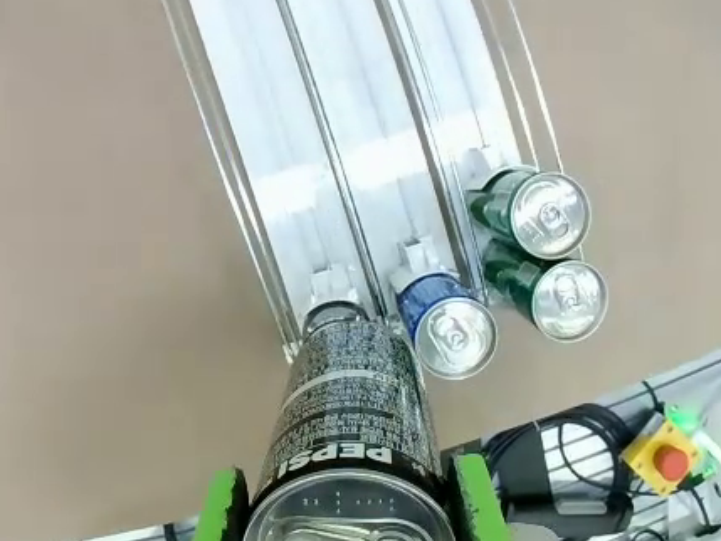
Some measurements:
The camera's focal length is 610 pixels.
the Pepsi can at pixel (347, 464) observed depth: 12.7 centimetres.
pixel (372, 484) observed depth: 12.6 centimetres.
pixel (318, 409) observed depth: 15.8 centimetres.
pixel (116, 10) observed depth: 44.5 centimetres.
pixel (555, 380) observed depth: 52.8 centimetres.
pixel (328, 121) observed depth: 46.9 centimetres.
